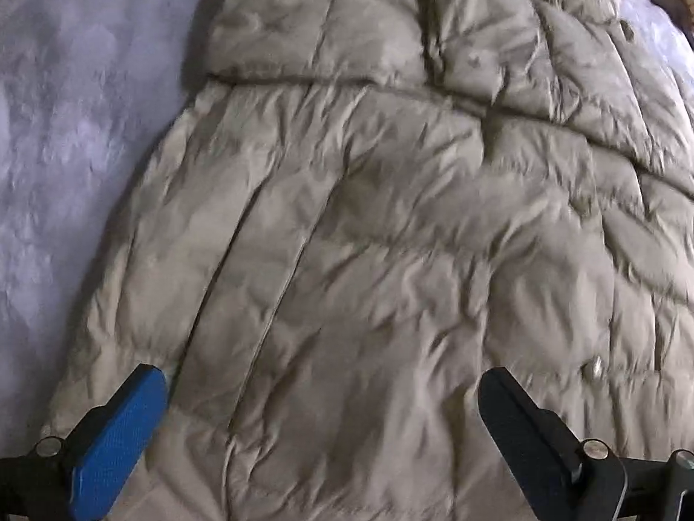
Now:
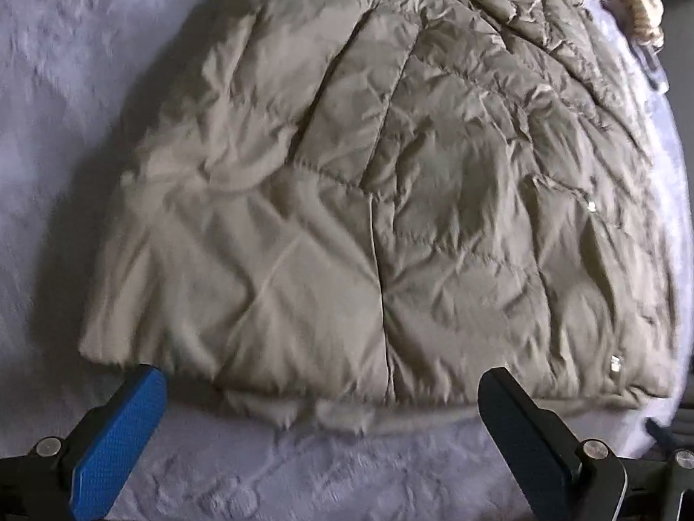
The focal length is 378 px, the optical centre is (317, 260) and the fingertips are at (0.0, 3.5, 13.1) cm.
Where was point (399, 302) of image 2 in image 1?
out of view
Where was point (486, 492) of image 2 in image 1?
out of view
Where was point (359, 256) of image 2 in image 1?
[208, 503]
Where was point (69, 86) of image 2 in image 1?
[28, 311]
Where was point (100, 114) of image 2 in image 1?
[49, 340]
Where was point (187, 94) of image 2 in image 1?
[83, 345]
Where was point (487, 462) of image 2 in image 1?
out of view
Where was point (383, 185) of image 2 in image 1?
[250, 430]
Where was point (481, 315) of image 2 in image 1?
out of view
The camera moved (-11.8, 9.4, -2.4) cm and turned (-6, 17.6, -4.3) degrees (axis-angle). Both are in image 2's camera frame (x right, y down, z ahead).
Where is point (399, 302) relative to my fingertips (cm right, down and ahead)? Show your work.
In image 1: out of view, so can't triangulate
Estimated depth ≈ 14.9 cm
Right of the camera = (x - centre x) × depth / focal length = (399 - 317) × 14.9 / 378 = 3.2 cm
Down from the camera = (y - centre y) × depth / focal length = (302 - 260) × 14.9 / 378 = 1.7 cm
From the fingertips = (right, down, depth) - fingertips = (3.2, 1.7, 14.9) - (0.0, 3.5, 13.1) = (3.2, -1.8, 1.8) cm
Would closing now pinch that exact spot? no
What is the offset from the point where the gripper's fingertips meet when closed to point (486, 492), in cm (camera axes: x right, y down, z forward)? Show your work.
In image 1: out of view, so can't triangulate
Estimated depth ≈ 18.1 cm
Right of the camera ≈ 10.3 cm
Down from the camera ≈ 14.2 cm
From the fingertips = (right, down, depth) - fingertips = (10.3, 14.2, 18.1) - (0.0, 3.5, 13.1) = (10.3, 10.7, 5.0) cm
Would closing now pinch that exact spot? no
